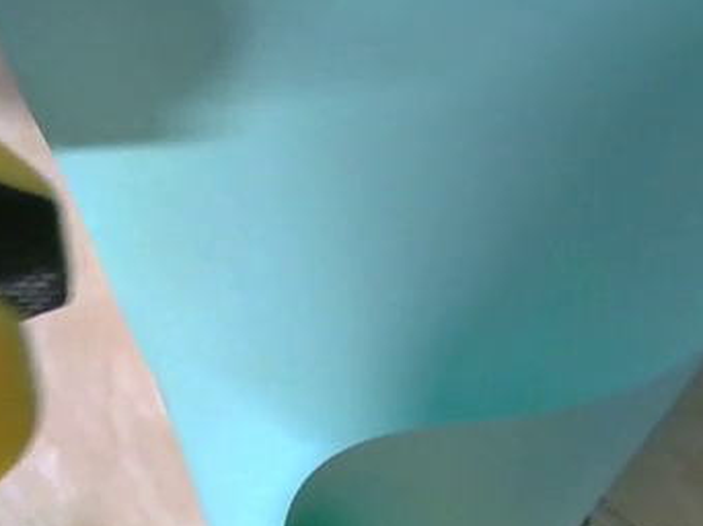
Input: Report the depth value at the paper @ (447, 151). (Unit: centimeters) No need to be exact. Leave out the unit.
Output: 9
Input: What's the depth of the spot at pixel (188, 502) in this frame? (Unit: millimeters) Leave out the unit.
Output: 146
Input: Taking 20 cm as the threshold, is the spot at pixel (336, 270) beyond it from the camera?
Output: no
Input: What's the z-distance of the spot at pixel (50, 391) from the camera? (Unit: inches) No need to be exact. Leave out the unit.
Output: 7
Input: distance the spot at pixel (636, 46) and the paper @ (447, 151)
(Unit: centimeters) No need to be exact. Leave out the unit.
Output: 2
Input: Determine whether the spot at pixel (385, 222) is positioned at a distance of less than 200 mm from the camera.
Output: yes
